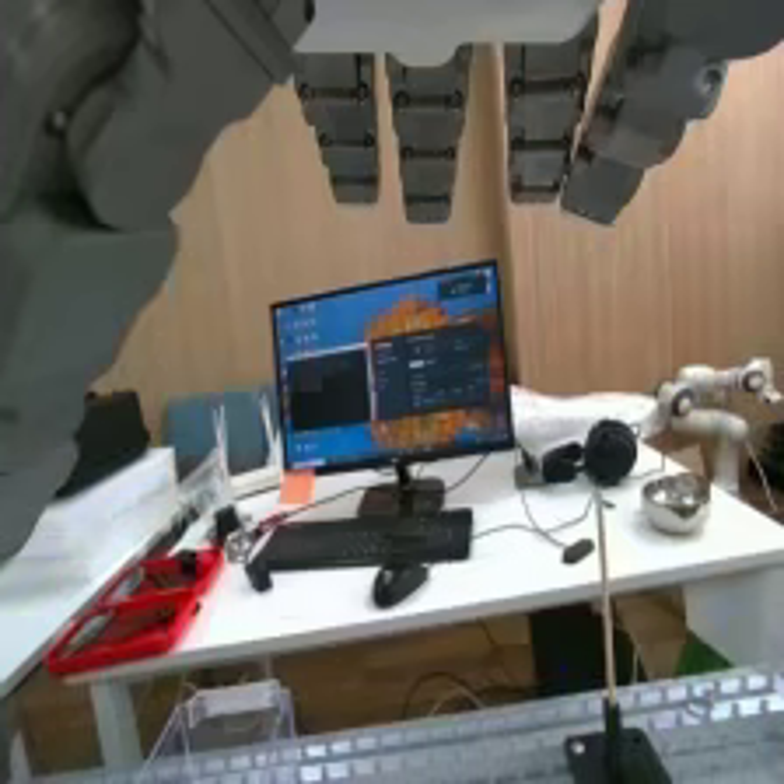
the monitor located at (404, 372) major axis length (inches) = 21.2
